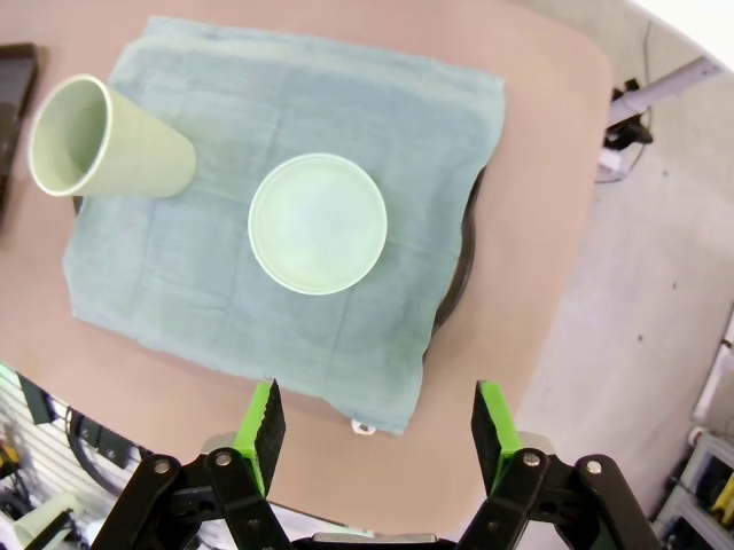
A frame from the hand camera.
Q: What is the distance between the camera and the spot at (615, 146)? Give it in cm.
A: It's 113.1 centimetres away.
Q: At what distance from the camera does the spot at (226, 26) appear? Give it in cm.
A: Estimated at 36.5 centimetres.
Q: Which would the camera see as farther away: the spot at (60, 47) or the spot at (265, 472)?
A: It's the spot at (60, 47).
Q: Distance of the spot at (265, 472) relative to the spot at (60, 47)? Give it in cm.
A: 59.2 centimetres
Q: What's the z-distance of the spot at (715, 439) from the camera? Give it in cm.
A: 115.6 centimetres from the camera.
Q: For the spot at (342, 287) and the spot at (708, 259), whose distance to the camera is larger?
A: The spot at (708, 259) is further away.
Q: distance from the spot at (226, 26) to the spot at (708, 259)? Give it in cm.
A: 172.8 centimetres
Q: Not the pixel distance, the real one: how far is the spot at (342, 287) from the spot at (615, 146)? Give it in cm.
A: Approximately 121.5 centimetres.
